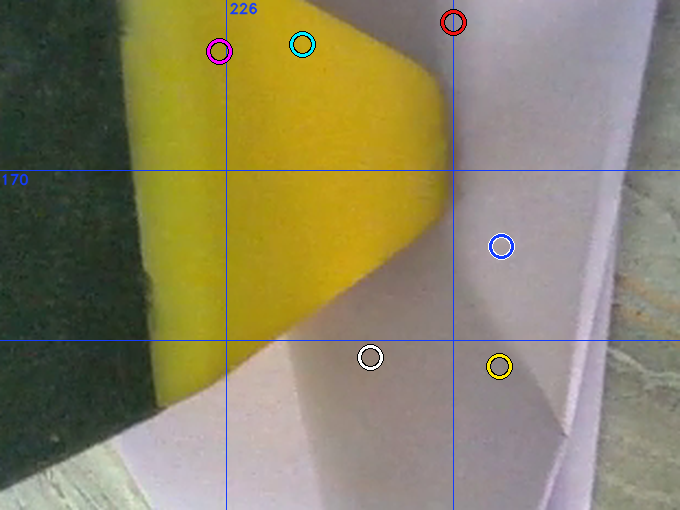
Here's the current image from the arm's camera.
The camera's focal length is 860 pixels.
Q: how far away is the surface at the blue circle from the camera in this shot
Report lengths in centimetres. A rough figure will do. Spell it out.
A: Nine centimetres.
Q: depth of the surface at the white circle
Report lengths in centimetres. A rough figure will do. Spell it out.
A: Ten centimetres.
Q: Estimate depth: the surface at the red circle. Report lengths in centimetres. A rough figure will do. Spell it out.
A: Nine centimetres.
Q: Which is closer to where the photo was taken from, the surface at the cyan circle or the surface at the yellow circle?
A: The surface at the cyan circle.
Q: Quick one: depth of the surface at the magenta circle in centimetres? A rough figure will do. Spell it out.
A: Six centimetres.
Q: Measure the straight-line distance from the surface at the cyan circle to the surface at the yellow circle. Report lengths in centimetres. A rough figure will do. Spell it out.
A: Four centimetres.
